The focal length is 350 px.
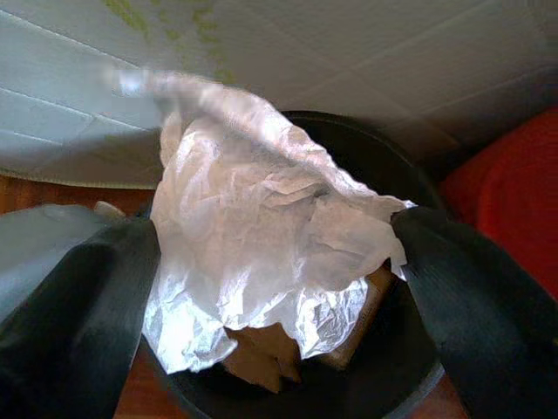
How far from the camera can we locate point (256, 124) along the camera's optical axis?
0.108 m

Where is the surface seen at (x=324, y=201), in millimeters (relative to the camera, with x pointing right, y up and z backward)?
(15, 2, -108)

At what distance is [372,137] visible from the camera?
302 mm

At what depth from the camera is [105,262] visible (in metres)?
0.070

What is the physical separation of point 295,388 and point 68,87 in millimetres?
339

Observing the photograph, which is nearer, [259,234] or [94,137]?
[259,234]

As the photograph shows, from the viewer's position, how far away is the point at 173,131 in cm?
12.0

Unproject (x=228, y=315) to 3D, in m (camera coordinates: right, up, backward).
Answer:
(-0.014, -0.032, -0.106)

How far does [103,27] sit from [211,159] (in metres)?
0.142

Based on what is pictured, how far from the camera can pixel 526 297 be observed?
0.061 meters

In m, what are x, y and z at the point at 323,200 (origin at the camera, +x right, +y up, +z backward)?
(0.015, 0.002, -0.108)

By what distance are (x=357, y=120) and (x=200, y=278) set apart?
24.7 centimetres

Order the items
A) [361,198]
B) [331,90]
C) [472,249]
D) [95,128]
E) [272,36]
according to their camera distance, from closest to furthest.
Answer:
1. [472,249]
2. [361,198]
3. [272,36]
4. [331,90]
5. [95,128]

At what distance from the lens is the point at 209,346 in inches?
4.56

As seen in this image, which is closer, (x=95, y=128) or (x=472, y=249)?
(x=472, y=249)

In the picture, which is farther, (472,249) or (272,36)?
(272,36)

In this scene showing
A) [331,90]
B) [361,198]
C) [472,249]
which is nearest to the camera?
[472,249]

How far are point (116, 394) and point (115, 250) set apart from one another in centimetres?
3.1

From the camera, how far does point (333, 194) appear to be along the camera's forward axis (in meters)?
0.110

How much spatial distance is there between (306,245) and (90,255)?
0.059 m

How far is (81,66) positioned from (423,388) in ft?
1.078

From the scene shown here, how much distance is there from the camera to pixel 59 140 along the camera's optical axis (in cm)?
36.2

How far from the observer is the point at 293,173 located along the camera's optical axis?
109 mm
